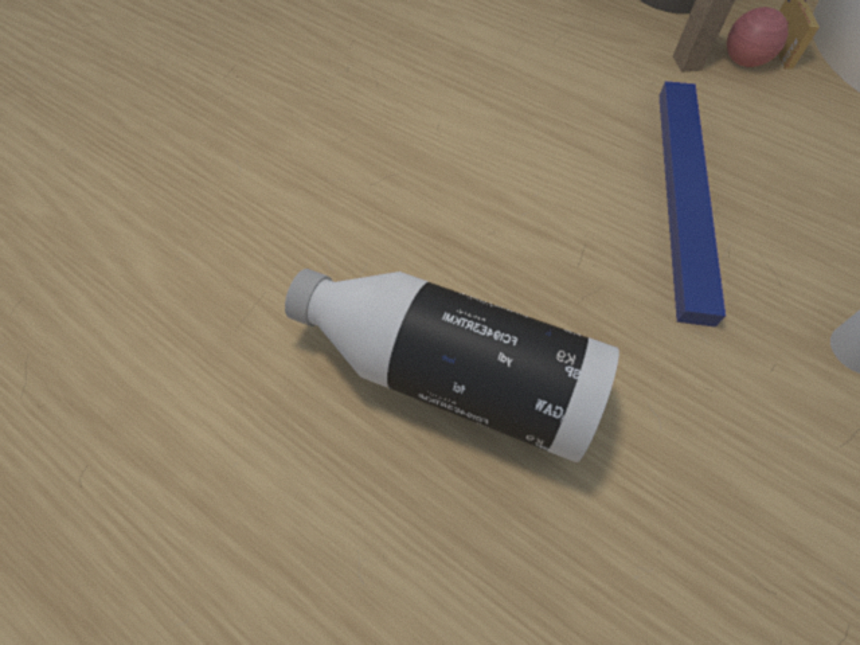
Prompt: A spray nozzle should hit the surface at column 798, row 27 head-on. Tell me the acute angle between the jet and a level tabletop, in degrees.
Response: 0°.

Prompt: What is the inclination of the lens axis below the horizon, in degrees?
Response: 60°.

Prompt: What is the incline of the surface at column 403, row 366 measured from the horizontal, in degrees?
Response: 56°.

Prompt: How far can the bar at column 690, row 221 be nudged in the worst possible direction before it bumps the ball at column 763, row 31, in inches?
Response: 2 in.

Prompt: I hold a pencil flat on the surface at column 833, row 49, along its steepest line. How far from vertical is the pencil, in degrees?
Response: 8°.

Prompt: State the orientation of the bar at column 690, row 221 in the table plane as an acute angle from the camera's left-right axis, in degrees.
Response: 81°.

